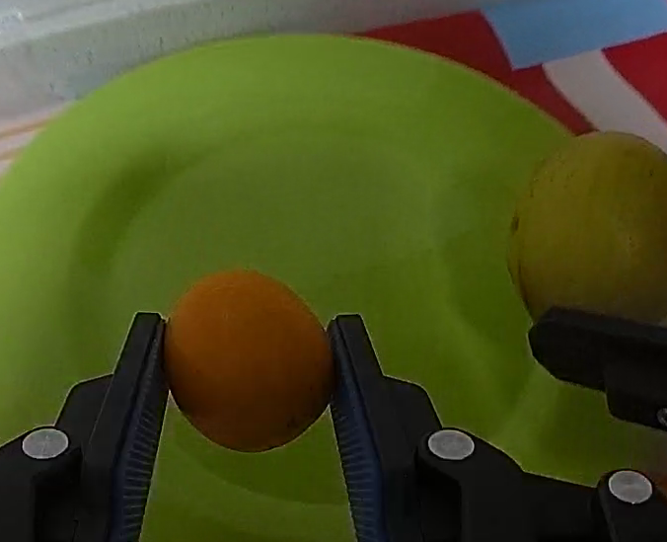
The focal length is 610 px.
| camera range to the surface at 632,250 | 117 millimeters |
| the surface at 274,519 z-depth | 142 millimeters |
| the surface at 206,367 observed depth | 100 millimeters |
| sensor-to-surface at 510,510 distance | 70 millimeters |
| the surface at 292,203-the surface at 640,348 closer to camera | The surface at 640,348 |
| estimated depth of the surface at 159,220 | 188 millimeters |
